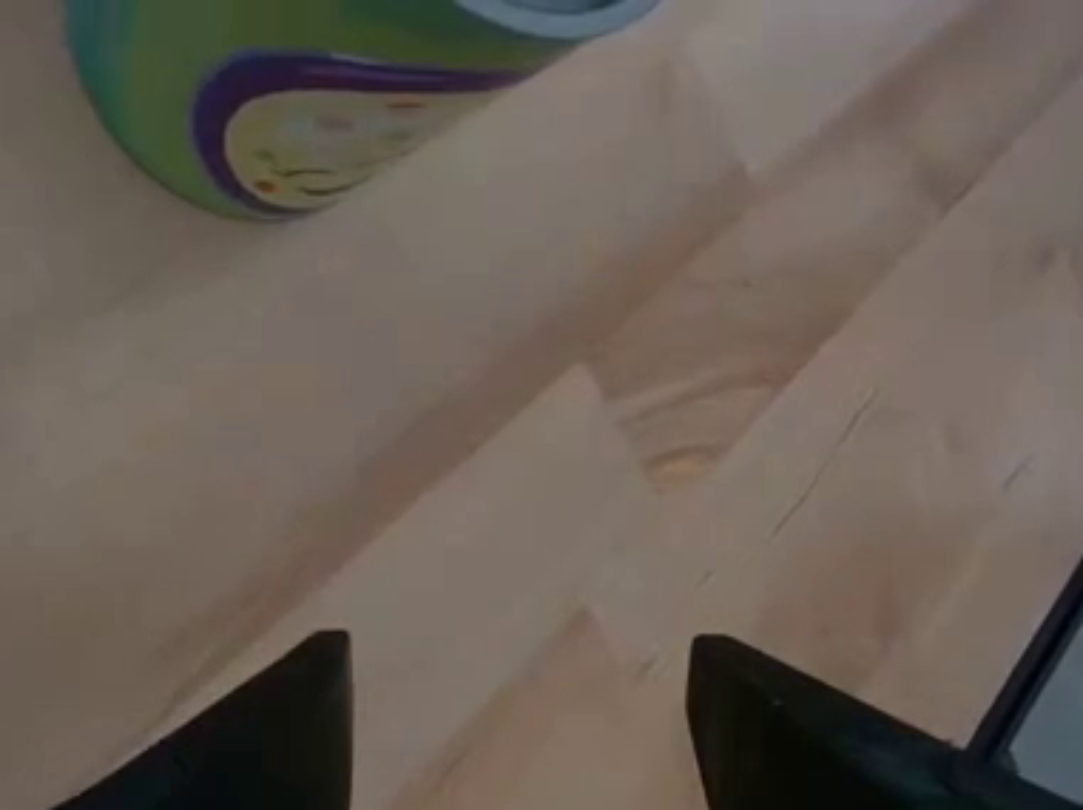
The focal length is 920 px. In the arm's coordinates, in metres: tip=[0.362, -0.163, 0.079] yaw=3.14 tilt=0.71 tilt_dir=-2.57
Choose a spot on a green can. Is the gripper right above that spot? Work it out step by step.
Green can: at (262, 98)
Where the gripper would land: (255, 625)
Offset right in the picture ≈ -0.018 m
Offset up in the picture ≈ 0.079 m
Picture right, in the arm's axes = (cos(yaw), sin(yaw)) = (cos(3.14), sin(3.14)) = (-1.000, 0.002)
Picture up, in the arm's axes = (-sin(yaw), cos(yaw)) = (-0.002, -1.000)
Move = offset right * picture right + offset up * picture up = -0.018 * (-1.000, 0.002) + 0.079 * (-0.002, -1.000) = (0.018, -0.079) m
New position = tip + move = (0.362, -0.163) + (0.018, -0.079) = (0.380, -0.242) m
Length of the move = sqrt(0.018^2 + (-0.079)^2) = 0.081 m
Lined up (within 0.02 m)? 0.081 >= 0.02, so no
